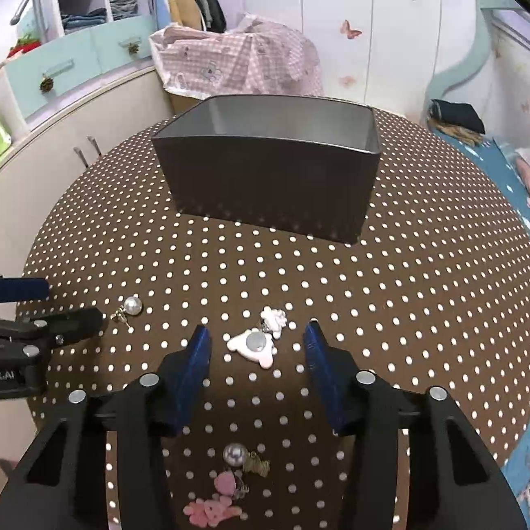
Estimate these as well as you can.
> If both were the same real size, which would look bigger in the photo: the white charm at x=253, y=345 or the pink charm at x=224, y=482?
the pink charm
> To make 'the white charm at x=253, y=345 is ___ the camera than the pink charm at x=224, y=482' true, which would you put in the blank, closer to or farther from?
farther from
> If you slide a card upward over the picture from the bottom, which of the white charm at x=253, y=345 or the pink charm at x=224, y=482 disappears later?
the white charm
